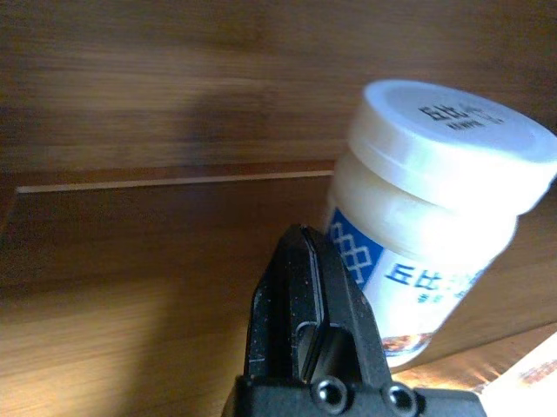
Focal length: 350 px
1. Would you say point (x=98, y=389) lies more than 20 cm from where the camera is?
no
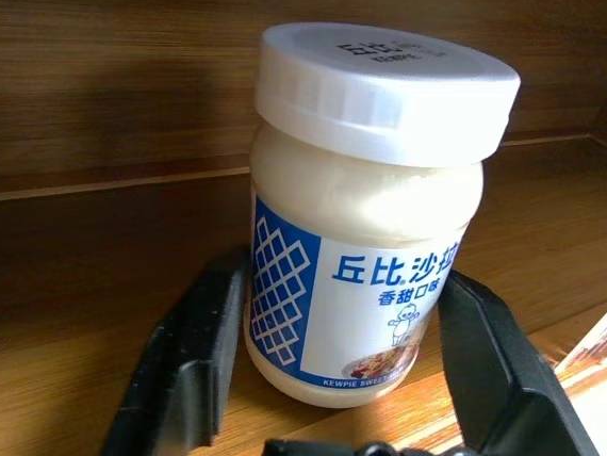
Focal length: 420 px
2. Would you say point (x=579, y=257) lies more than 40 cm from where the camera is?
no
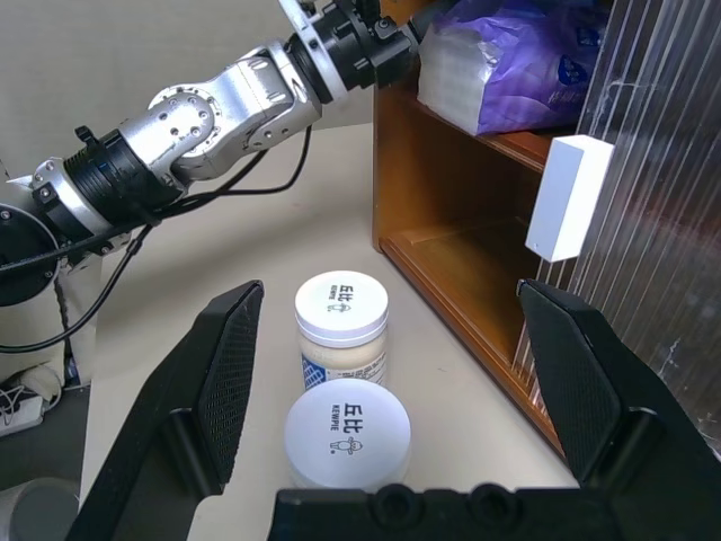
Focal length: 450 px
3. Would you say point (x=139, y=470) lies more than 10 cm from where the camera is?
no
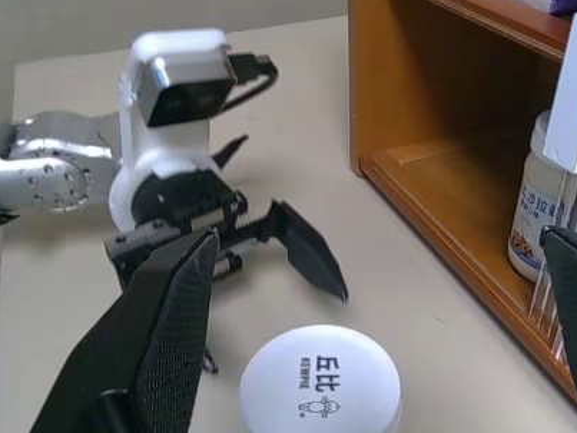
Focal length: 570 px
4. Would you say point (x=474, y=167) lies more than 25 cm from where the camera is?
yes
